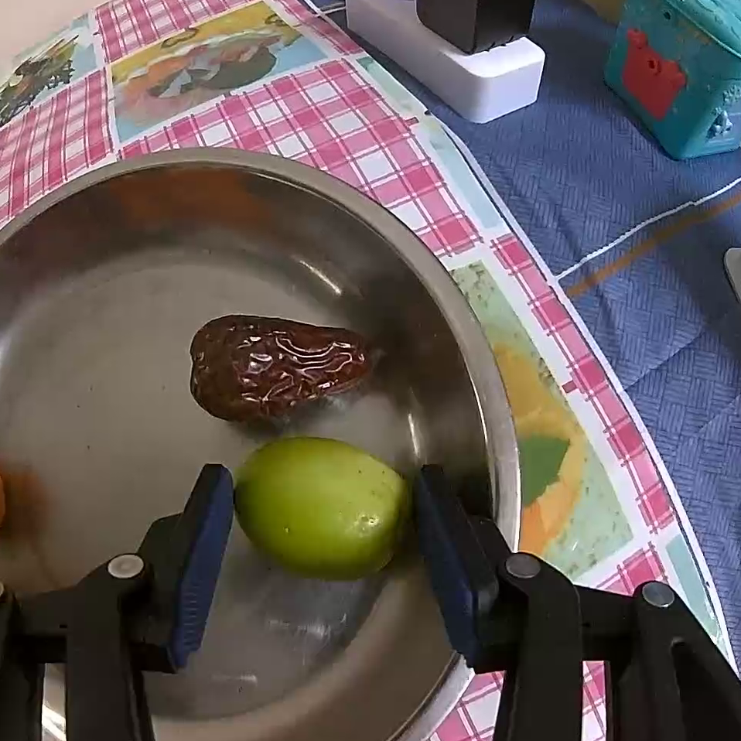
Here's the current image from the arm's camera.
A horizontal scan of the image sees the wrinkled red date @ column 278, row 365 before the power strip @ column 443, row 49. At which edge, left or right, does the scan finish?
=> right
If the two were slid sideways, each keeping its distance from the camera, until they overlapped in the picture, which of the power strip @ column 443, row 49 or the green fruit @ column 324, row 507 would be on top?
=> the green fruit
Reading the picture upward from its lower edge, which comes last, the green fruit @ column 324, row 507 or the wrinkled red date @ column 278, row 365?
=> the wrinkled red date
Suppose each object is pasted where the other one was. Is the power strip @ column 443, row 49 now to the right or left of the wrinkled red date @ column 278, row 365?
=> left
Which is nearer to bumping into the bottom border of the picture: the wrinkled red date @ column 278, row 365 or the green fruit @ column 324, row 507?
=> the green fruit
